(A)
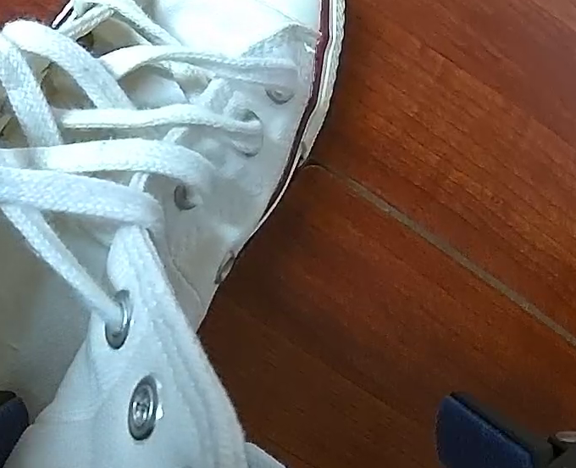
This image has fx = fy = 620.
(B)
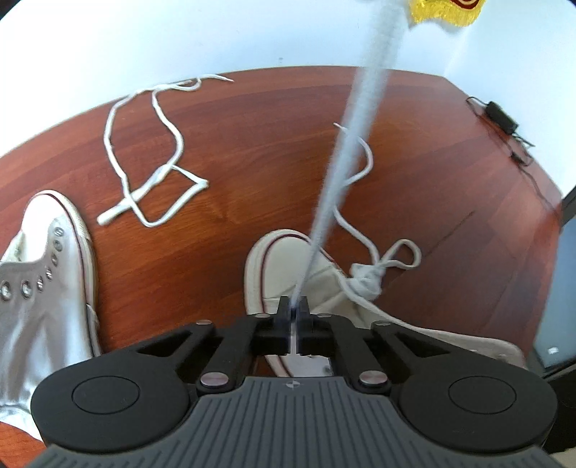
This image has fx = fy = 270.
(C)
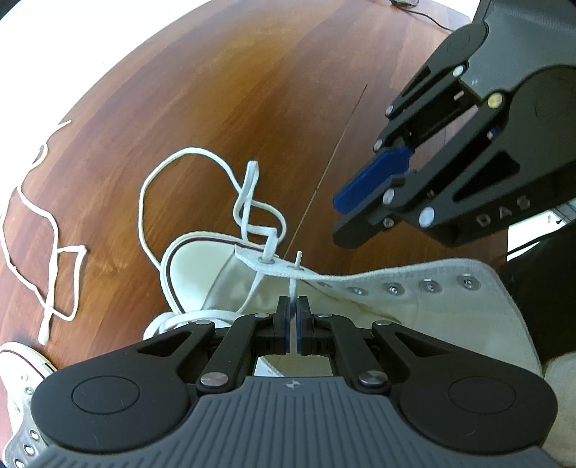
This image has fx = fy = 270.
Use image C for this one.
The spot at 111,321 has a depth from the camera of 20.6 centimetres.
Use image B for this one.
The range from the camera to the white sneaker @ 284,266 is 20.8 centimetres.
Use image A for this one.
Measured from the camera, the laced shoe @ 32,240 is 9.3 centimetres away.
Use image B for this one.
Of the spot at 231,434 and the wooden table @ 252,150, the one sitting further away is the wooden table @ 252,150.
